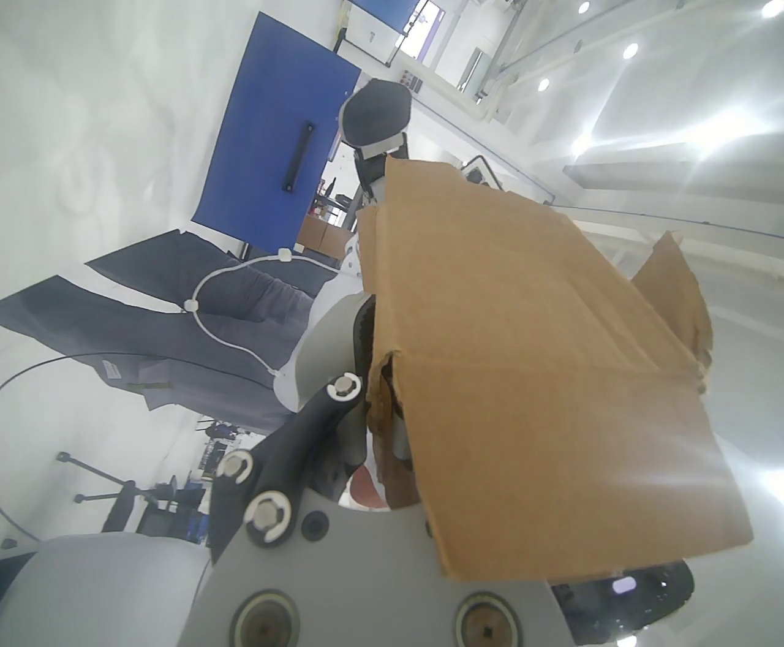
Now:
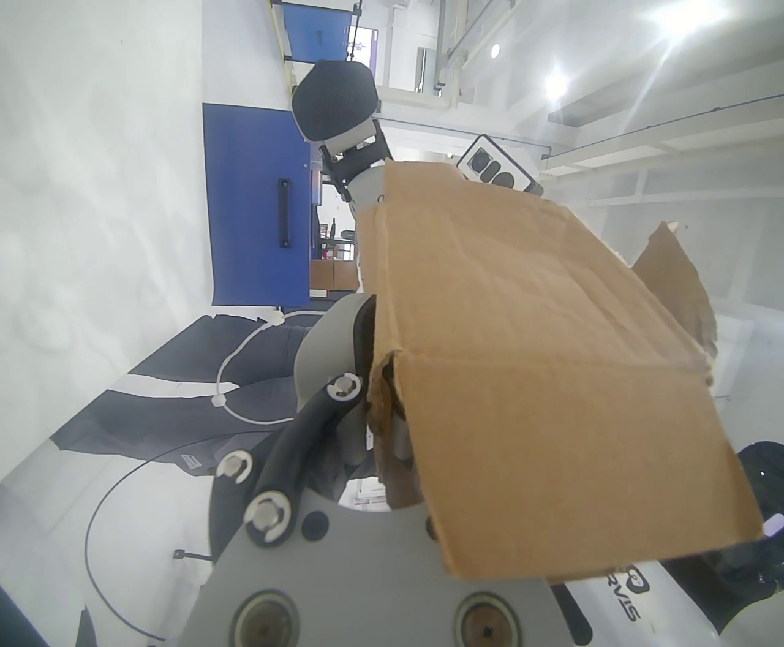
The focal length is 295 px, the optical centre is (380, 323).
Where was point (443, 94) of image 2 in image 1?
[482, 104]
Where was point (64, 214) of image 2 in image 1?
[88, 73]
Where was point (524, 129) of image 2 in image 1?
[539, 170]
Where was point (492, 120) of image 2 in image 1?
[514, 148]
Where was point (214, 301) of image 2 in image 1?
[194, 217]
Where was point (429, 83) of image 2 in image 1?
[473, 86]
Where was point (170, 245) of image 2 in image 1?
[174, 143]
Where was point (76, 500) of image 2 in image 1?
out of view
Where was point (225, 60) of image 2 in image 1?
out of view
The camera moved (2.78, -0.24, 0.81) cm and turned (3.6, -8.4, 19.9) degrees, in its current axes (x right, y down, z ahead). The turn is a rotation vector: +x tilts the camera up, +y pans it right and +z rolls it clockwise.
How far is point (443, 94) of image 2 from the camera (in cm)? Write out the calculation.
Same point in image 1: (482, 104)
Lens distortion: too large to triangulate
Depth ~ 564.5 cm
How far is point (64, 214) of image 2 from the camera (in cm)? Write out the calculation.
Same point in image 1: (88, 73)
Lens distortion: too large to triangulate
Depth ~ 22.1 cm
